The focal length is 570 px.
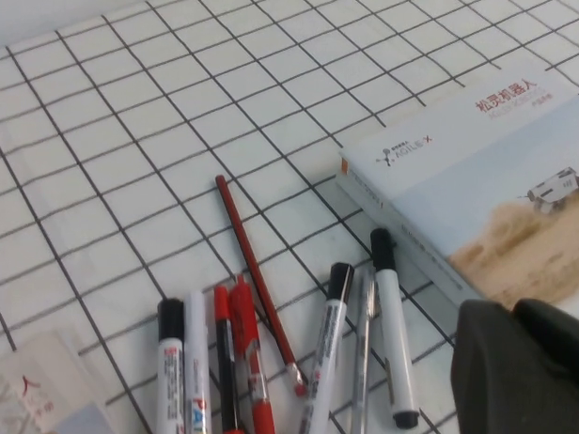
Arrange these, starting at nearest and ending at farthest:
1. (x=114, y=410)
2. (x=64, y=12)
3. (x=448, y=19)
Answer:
(x=114, y=410), (x=64, y=12), (x=448, y=19)

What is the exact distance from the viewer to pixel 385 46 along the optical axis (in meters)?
0.57

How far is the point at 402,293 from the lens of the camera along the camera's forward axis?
39.9 cm

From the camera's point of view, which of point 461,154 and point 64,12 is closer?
point 461,154

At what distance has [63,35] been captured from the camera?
55.7 cm

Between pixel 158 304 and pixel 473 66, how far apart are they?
0.38m

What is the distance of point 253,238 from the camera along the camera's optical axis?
421 millimetres

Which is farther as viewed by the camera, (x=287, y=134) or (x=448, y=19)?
(x=448, y=19)

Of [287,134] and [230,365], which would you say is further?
[287,134]

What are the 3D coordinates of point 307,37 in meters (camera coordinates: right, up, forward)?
(0.018, 0.180, 0.574)

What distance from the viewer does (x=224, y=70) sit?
21.15 inches

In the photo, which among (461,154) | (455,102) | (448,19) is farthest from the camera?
(448,19)

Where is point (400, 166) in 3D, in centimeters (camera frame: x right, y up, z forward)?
(8.2, 3.7, 42.2)

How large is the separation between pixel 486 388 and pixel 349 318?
30.7 centimetres

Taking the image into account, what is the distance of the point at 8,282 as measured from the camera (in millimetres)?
389

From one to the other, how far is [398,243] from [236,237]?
120 millimetres

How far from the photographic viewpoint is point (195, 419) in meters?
0.32

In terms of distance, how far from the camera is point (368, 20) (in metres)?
0.59

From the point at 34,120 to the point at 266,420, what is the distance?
1.059ft

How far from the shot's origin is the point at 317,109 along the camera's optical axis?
510mm

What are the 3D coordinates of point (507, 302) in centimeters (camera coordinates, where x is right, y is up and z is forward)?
(13.5, -5.3, 35.6)

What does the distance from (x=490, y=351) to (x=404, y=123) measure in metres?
0.38
